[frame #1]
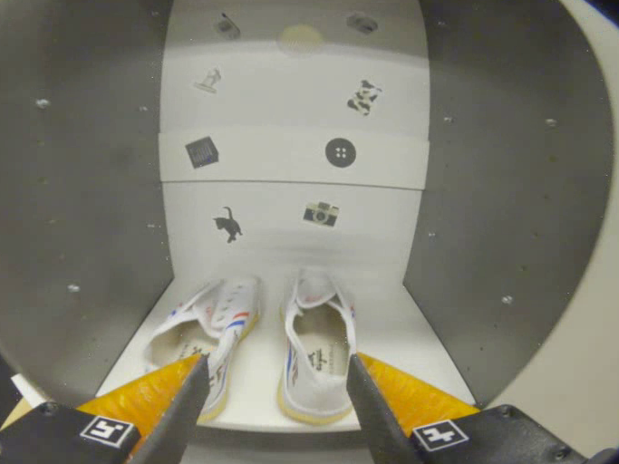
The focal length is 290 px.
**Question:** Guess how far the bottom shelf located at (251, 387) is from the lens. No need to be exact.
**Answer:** 21 cm

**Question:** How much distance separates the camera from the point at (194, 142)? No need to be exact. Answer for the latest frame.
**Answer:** 33 cm

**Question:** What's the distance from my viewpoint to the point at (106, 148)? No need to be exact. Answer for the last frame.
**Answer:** 21 cm

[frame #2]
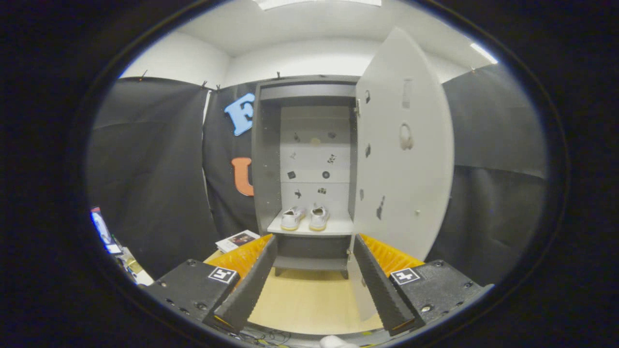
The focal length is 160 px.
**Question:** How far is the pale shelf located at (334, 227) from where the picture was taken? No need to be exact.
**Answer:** 60 cm

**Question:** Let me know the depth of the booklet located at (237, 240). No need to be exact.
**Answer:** 74 cm

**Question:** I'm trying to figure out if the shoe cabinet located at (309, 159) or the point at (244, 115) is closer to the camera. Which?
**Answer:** The shoe cabinet located at (309, 159)

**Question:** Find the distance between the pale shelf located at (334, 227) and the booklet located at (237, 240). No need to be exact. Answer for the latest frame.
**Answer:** 57 cm

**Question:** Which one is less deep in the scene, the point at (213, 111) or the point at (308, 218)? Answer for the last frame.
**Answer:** The point at (308, 218)

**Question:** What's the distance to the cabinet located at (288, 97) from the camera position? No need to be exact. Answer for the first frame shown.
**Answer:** 32 cm

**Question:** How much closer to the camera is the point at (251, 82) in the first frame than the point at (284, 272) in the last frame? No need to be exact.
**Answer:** 34 cm

